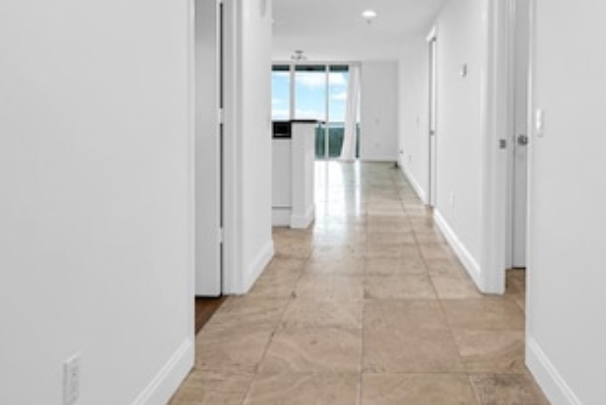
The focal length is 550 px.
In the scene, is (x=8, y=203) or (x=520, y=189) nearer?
(x=8, y=203)

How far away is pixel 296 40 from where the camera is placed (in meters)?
8.55

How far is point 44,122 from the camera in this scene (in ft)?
4.73

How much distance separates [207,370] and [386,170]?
897 centimetres

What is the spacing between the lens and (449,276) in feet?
13.1

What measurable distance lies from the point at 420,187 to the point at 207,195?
495 centimetres

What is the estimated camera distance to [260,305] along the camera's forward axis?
3470 mm

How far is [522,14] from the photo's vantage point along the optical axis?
3706mm

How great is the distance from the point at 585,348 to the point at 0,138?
1.85 meters

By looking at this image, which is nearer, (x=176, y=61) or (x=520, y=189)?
(x=176, y=61)

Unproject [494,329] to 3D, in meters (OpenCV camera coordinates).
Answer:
(1.06, 0.68, 3.01)

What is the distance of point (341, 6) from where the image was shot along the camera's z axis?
226 inches

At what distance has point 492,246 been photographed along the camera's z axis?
11.5ft

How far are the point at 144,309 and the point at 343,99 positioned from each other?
37.1 ft

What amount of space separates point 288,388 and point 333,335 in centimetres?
60

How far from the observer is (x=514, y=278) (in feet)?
12.7

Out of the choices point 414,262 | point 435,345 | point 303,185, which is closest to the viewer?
point 435,345

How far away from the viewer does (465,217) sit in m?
4.18

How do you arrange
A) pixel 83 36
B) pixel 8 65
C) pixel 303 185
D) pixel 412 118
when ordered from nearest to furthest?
pixel 8 65, pixel 83 36, pixel 303 185, pixel 412 118

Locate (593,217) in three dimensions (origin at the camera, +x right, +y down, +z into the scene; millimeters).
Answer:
(969, 48, 1754)

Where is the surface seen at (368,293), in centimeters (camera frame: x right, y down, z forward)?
(45, 58, 367)

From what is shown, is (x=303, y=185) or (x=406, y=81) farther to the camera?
(x=406, y=81)

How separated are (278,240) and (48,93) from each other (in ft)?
12.4
